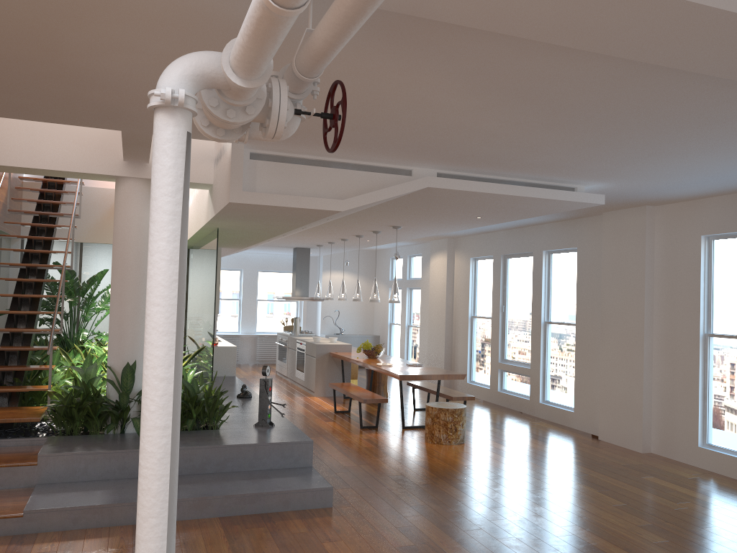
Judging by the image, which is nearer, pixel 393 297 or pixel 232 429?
pixel 232 429

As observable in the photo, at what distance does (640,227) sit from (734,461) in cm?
256

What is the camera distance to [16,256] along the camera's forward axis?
9.01m

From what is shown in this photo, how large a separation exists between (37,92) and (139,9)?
1.49 m

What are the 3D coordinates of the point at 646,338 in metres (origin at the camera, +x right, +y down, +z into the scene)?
(3.05, 0.67, 6.99)

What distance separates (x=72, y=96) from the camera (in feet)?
12.2

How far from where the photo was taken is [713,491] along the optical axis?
5.58 meters

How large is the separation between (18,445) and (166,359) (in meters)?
4.21

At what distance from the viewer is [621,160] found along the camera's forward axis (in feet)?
16.0

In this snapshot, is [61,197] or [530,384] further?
[530,384]

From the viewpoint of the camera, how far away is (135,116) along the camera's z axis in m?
4.08

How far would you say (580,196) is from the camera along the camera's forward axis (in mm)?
5805

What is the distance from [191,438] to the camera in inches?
211

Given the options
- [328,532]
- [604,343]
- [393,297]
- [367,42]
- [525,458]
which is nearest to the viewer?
[367,42]

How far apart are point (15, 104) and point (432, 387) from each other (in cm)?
636

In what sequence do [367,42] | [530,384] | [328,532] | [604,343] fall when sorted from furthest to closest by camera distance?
1. [530,384]
2. [604,343]
3. [328,532]
4. [367,42]

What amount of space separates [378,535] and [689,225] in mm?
4603

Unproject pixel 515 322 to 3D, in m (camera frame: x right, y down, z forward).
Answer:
(2.23, 0.69, 9.68)

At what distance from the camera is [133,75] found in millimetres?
3301

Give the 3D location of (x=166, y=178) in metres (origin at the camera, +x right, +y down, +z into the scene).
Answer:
(-0.56, -0.27, 1.78)

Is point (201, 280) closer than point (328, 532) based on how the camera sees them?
No

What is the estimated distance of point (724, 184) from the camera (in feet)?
18.7

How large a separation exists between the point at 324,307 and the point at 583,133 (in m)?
10.9
